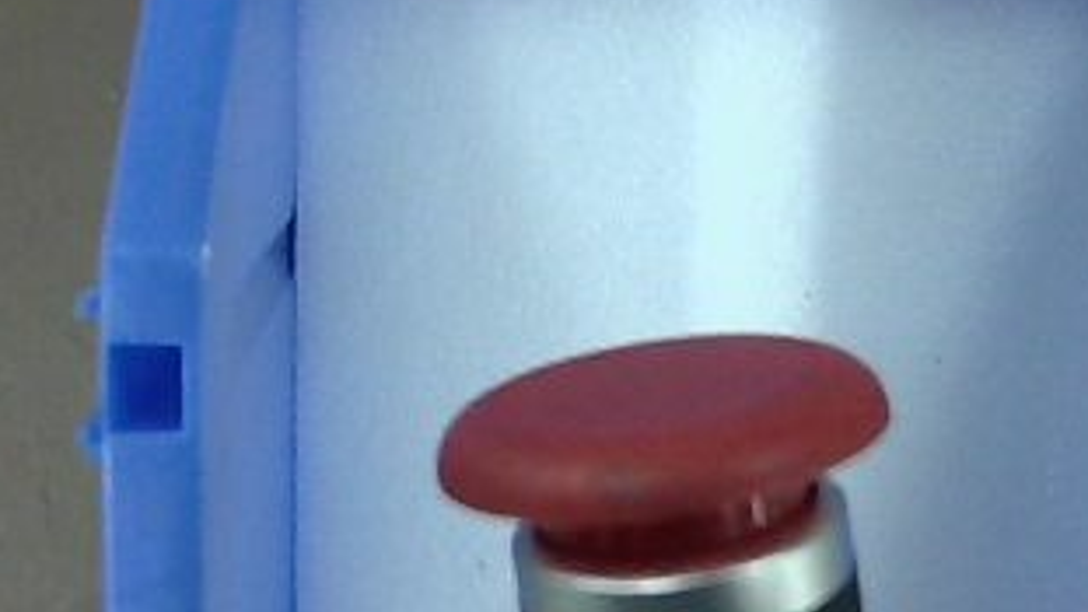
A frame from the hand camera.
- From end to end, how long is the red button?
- about 4.1 centimetres
